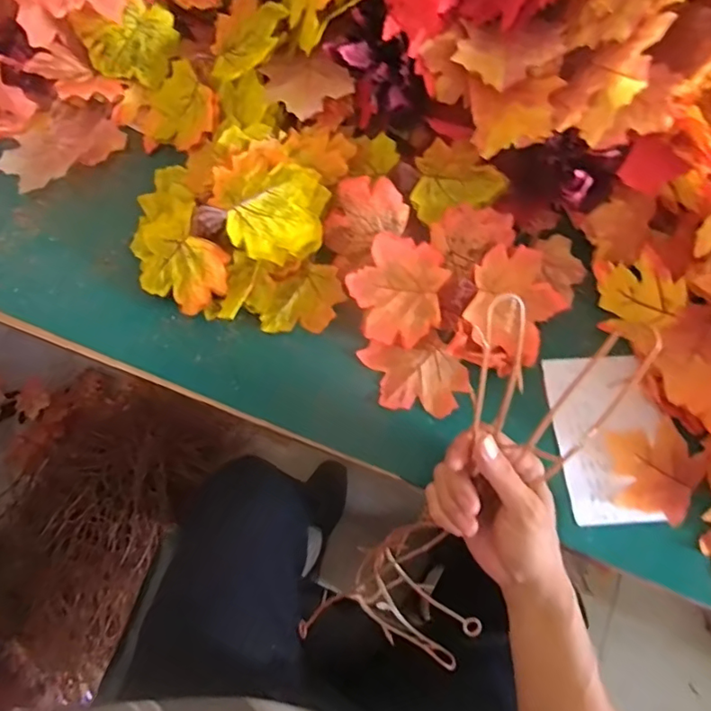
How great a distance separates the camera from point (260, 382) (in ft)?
1.60

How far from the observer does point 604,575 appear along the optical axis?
40.24 inches

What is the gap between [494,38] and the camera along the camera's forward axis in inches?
17.96

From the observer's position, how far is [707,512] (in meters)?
0.41

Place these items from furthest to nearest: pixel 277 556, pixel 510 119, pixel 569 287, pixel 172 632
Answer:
pixel 277 556 > pixel 172 632 > pixel 569 287 > pixel 510 119

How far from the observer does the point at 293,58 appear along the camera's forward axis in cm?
49.6

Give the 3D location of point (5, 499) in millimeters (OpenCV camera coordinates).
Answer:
(-681, 281, 1038)

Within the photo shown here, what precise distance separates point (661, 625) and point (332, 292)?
98.8 cm

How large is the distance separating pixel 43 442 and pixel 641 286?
1.11m

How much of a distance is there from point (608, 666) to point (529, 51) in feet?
3.60

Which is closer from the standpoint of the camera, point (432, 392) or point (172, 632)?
point (432, 392)

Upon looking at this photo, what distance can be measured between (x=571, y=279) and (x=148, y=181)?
424 millimetres

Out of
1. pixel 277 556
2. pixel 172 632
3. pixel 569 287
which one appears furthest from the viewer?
pixel 277 556

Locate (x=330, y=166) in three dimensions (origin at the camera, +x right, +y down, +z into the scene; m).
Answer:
(-0.023, -0.175, 0.496)

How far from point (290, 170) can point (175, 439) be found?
706 mm

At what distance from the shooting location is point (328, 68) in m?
0.50

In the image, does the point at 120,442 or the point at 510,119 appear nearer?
the point at 510,119

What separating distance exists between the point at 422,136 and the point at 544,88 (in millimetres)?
137

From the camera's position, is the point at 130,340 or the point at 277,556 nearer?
the point at 130,340

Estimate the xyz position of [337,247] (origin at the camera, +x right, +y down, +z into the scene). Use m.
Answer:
(-0.017, -0.099, 0.486)

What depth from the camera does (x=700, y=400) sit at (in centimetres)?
39.9

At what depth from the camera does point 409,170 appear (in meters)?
0.47

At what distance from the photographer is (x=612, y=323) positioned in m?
0.47
